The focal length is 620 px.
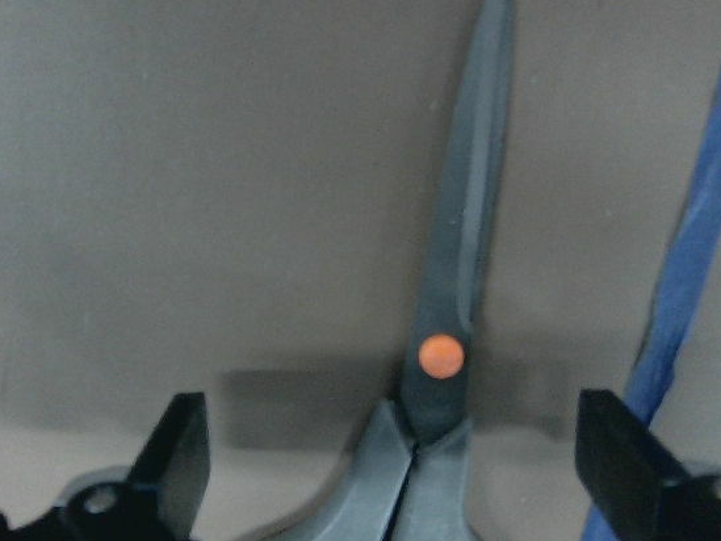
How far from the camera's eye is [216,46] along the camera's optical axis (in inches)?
5.08

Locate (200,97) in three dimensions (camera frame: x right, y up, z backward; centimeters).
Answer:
(-3.5, 3.8, -13.2)

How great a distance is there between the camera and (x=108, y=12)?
0.415ft

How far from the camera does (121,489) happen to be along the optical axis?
10.0 cm

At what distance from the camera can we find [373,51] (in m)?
0.130

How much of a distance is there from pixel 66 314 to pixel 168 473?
2.32 inches

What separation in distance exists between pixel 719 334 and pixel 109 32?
156 millimetres

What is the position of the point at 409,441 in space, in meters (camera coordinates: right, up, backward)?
(0.012, -0.041, -0.149)

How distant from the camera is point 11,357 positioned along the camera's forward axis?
14.9 cm

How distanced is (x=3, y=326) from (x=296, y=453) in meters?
0.078

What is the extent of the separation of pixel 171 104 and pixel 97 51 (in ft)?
0.061

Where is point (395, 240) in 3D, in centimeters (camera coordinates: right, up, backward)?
(0.8, 0.7, -14.2)

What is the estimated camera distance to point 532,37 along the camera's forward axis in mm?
129

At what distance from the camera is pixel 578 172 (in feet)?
0.453

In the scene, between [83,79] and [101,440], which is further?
[101,440]

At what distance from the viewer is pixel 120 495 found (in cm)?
9.9

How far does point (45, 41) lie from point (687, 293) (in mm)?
156

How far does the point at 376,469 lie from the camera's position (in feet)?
0.494

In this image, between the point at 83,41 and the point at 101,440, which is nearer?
the point at 83,41

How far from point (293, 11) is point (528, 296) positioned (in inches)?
3.28
